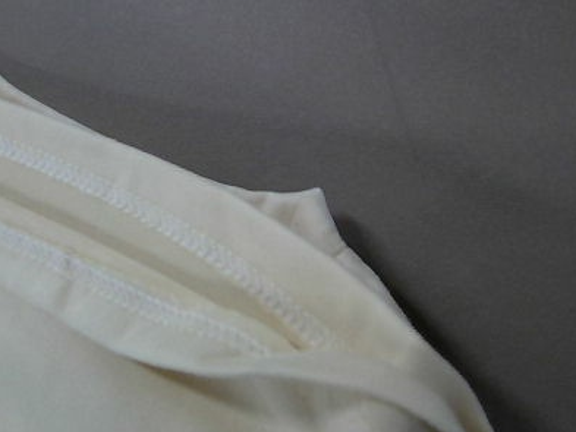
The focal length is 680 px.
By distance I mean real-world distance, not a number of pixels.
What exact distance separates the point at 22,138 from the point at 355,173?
4.22 inches

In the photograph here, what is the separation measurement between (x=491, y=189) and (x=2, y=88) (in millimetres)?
171

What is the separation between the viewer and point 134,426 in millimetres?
196

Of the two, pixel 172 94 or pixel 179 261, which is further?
pixel 172 94

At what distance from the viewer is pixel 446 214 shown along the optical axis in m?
0.188

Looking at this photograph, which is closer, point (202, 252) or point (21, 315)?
point (202, 252)

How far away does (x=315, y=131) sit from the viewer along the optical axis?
20.2cm

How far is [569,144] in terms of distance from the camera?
178 millimetres

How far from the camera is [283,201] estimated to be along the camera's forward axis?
19.7cm

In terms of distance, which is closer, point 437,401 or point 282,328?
point 437,401

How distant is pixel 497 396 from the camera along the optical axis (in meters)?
0.183

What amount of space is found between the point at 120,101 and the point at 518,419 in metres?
0.155

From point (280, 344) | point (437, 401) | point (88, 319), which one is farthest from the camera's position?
point (88, 319)

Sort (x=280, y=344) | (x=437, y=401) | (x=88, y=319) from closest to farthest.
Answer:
(x=437, y=401), (x=280, y=344), (x=88, y=319)

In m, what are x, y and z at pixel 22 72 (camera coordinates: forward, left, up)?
(0.239, 0.093, 0.051)

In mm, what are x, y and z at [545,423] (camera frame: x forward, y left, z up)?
(179, -68, -55)

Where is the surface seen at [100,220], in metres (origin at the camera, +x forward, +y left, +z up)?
(0.206, 0.056, -0.001)

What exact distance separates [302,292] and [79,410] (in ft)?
0.261

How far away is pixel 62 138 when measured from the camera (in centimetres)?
21.3

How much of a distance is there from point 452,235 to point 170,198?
0.264ft

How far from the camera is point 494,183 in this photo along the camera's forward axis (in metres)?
0.184

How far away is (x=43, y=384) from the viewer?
8.27 inches

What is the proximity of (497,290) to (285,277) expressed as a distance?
0.190 feet
